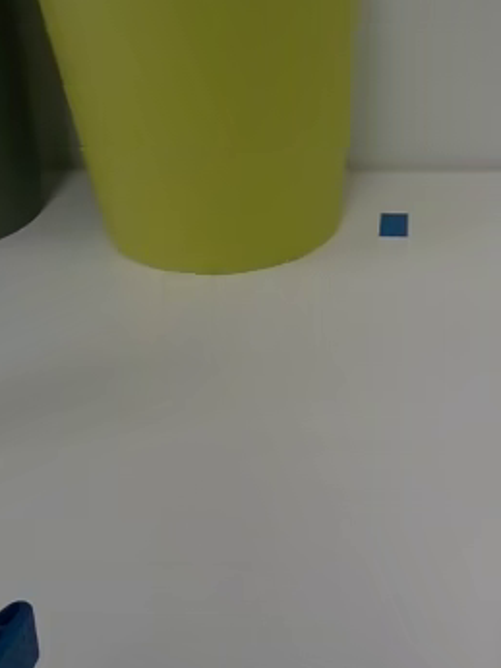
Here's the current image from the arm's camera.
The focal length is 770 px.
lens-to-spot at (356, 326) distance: 41.3 cm.
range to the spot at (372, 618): 24.9 cm.
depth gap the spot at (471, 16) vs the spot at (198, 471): 22.6 cm.
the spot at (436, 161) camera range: 60.8 cm.
